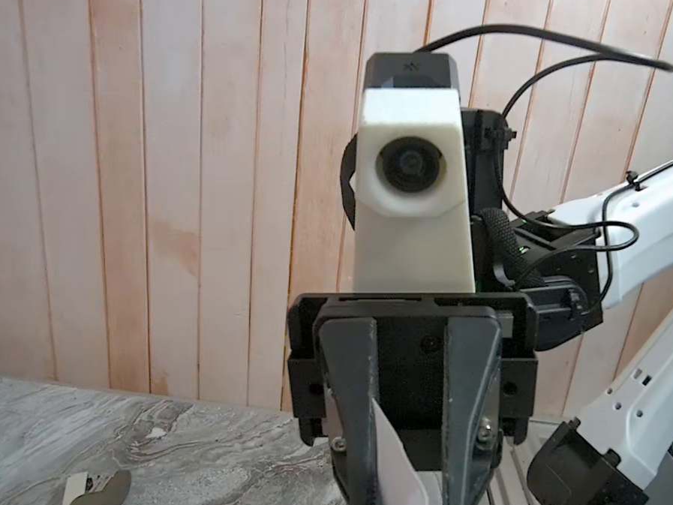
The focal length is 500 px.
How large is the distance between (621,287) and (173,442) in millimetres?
497

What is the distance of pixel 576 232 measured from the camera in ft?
1.024

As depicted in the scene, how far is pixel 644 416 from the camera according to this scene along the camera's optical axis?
35.0 cm

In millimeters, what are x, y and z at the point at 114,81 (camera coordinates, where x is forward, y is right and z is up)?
(674, -245, 177)

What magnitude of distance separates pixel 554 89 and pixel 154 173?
0.496m

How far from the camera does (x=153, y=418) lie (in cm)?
62.9

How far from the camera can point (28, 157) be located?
0.702 metres

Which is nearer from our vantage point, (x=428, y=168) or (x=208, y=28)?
(x=428, y=168)

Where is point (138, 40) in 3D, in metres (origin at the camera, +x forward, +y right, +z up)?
(0.662, -0.213, 0.217)

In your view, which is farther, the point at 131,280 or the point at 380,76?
the point at 131,280

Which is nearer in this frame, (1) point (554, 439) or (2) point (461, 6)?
(1) point (554, 439)

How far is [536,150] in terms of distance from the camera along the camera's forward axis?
620mm

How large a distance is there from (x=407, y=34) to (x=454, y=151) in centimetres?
50.4

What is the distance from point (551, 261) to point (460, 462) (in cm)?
19.7

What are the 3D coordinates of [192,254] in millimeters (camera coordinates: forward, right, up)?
(701, -177, -8)

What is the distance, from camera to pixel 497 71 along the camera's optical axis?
61.1cm

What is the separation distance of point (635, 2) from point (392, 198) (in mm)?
586

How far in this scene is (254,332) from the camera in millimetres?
710

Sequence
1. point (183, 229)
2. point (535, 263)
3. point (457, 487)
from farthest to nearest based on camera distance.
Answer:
point (183, 229) → point (535, 263) → point (457, 487)

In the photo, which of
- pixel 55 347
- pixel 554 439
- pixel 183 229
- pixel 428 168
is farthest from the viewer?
pixel 55 347

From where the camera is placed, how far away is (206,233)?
2.274ft

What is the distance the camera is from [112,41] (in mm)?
665

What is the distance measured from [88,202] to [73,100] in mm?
109
